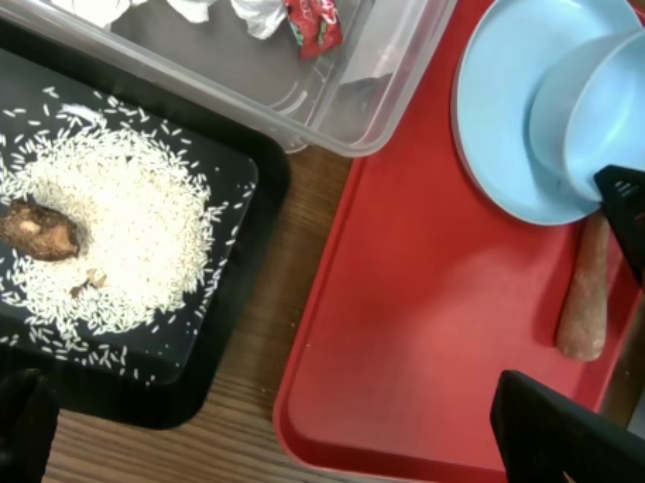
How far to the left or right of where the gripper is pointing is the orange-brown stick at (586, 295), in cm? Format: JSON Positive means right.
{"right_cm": 25.5}

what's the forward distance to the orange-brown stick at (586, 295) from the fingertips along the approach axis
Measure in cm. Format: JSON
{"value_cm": 24.1}

